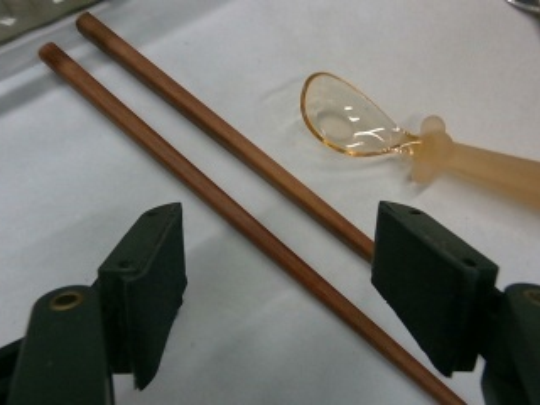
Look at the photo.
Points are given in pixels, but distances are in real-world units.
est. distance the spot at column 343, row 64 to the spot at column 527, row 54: 9 cm
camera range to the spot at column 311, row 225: 13 cm
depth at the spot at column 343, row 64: 16 cm
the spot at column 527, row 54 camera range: 18 cm
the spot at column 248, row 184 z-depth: 14 cm
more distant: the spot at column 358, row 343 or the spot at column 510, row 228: the spot at column 510, row 228
